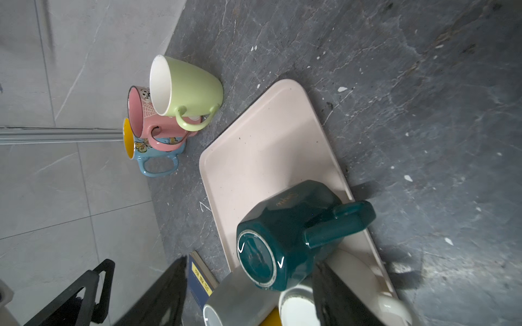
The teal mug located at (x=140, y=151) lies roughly 0.37 m from the fingertips.
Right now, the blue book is 0.43 m from the gripper tips.
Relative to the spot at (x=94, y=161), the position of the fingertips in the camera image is lower.
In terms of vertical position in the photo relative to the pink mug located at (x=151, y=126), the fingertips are further down.
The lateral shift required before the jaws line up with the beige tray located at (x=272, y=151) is 0.03 m right.
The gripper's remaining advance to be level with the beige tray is 0.19 m.
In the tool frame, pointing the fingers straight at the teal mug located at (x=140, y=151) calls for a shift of 0.23 m left and 0.06 m down.
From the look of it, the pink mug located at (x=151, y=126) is 0.32 m from the camera.
